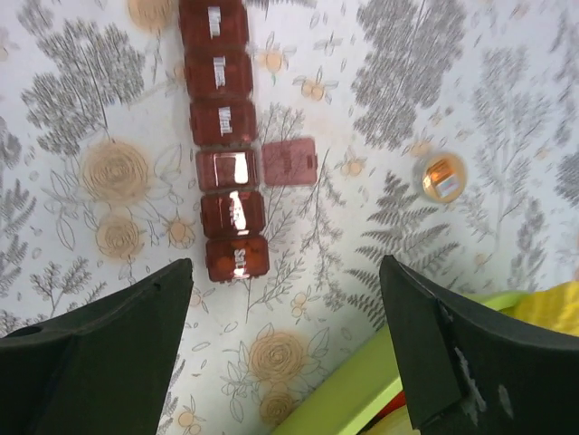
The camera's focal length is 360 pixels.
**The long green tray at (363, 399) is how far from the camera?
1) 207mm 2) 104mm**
1

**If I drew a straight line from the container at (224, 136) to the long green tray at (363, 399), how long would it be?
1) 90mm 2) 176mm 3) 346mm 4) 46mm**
2

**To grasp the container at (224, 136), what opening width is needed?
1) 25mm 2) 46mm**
1

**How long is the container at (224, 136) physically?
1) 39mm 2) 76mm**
1

